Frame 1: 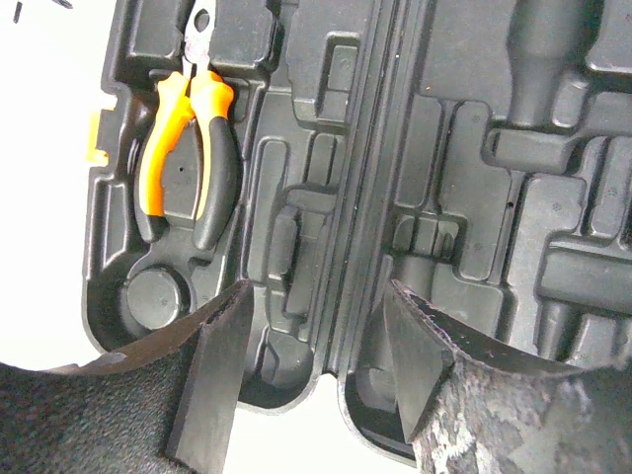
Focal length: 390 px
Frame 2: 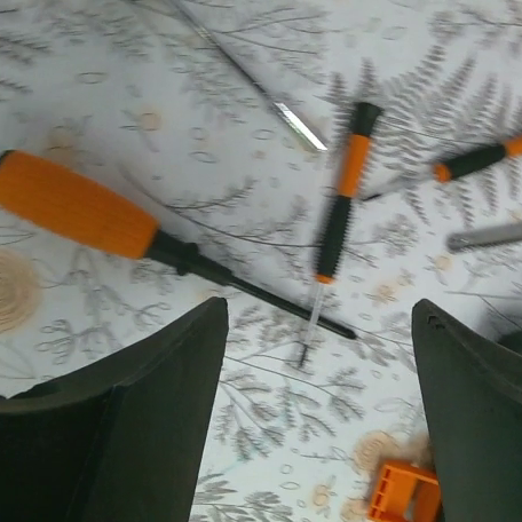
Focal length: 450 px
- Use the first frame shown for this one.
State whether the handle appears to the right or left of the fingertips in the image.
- Left.
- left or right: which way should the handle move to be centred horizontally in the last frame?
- Left.
